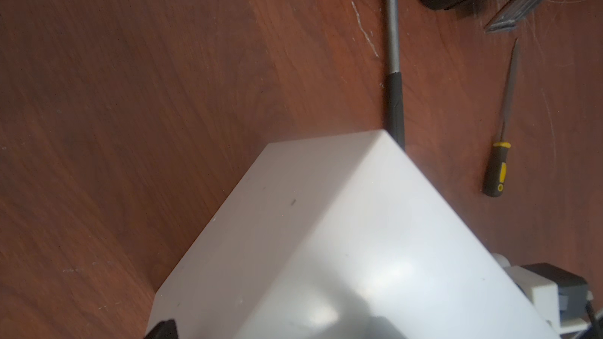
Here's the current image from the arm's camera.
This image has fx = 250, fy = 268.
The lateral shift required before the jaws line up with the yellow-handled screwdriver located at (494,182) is 266 mm right.
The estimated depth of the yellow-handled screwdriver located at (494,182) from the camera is 305 mm.
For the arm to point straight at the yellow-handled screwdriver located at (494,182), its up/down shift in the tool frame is 52 mm down.
